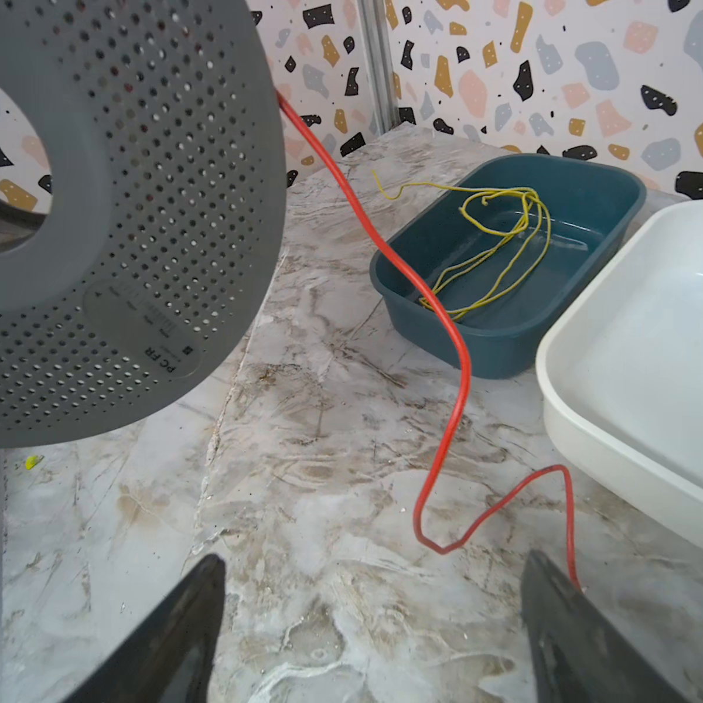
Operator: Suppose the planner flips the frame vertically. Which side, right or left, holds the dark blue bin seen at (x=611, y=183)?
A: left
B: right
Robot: B: right
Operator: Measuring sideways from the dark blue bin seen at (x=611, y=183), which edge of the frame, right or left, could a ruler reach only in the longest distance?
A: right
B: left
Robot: B: left
